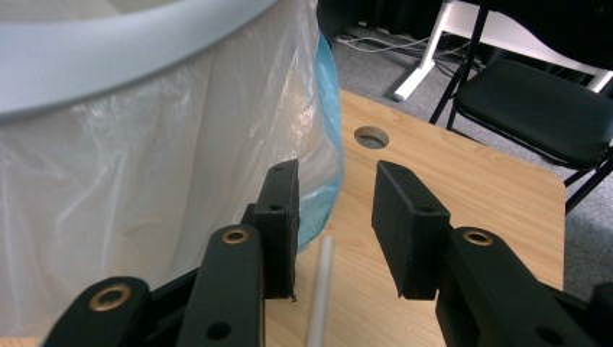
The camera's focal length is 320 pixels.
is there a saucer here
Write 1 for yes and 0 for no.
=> 0
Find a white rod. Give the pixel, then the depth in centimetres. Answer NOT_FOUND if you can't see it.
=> (323, 289), 29 cm
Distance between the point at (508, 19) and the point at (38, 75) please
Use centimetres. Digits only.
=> 186
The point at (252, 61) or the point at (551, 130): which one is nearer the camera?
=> point at (252, 61)
